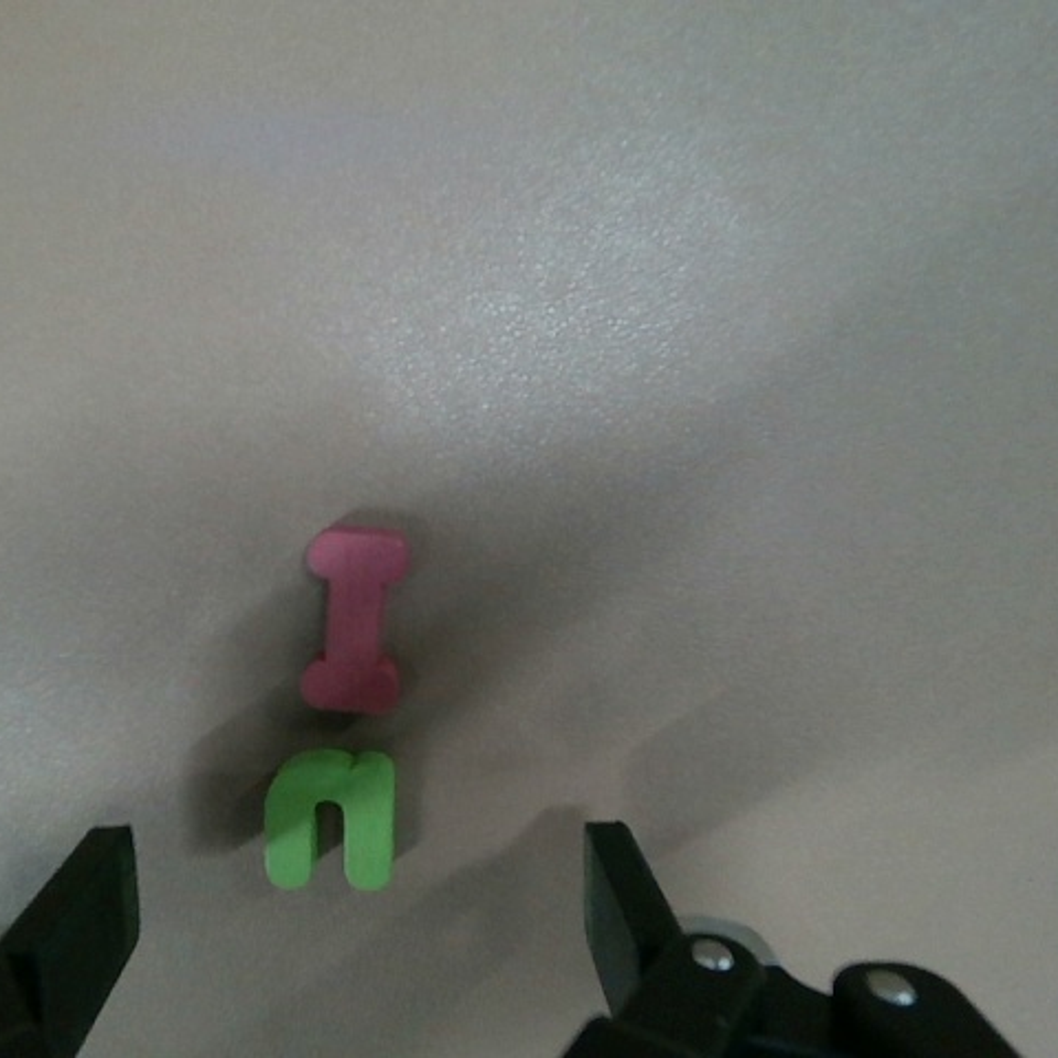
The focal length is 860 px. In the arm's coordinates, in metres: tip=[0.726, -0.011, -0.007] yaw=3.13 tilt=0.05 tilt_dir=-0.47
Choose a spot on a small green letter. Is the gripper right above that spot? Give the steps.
Small green letter: pixel (369, 821)
Spot straight below the gripper: (361, 843)
Gap right in the picture ≈ 0.003 m
Gap up in the picture ≈ 0.009 m
Picture right, in the arm's axes = (cos(yaw), sin(yaw)) = (cos(3.13), sin(3.13)) = (-1.000, 0.012)
Picture up, in the arm's axes = (-sin(yaw), cos(yaw)) = (-0.012, -1.000)
Move = gap right × picture right + gap up × picture up = 0.003 × (-1.000, 0.012) + 0.009 × (-0.012, -1.000) = (-0.003, -0.009) m
Goal = tip + move = (0.726, -0.011) + (-0.003, -0.009) = (0.723, -0.020) m
Length of the move = √((-0.003)² + (-0.009)²) = 0.009 m
Lined up (within 0.02 m)? 0.009 < 0.02, so yes
